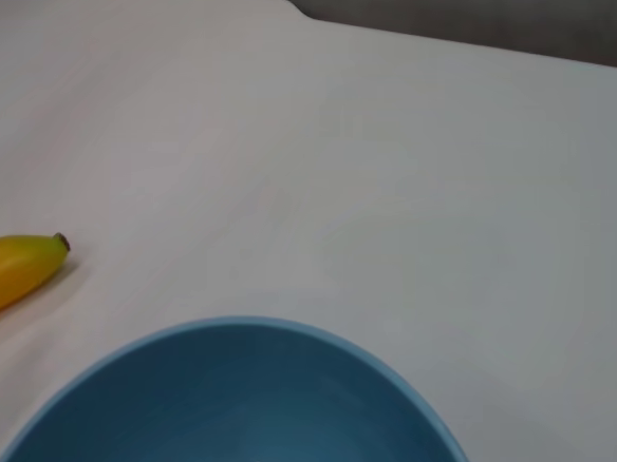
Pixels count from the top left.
farther from lens, the point at (x=141, y=316) or the point at (x=269, y=14)	The point at (x=269, y=14).
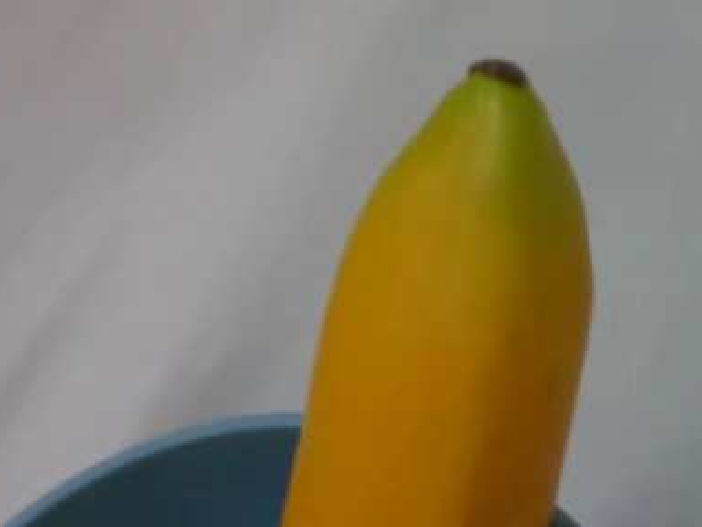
farther from lens, the point at (x=655, y=262) or the point at (x=86, y=306)	The point at (x=86, y=306).
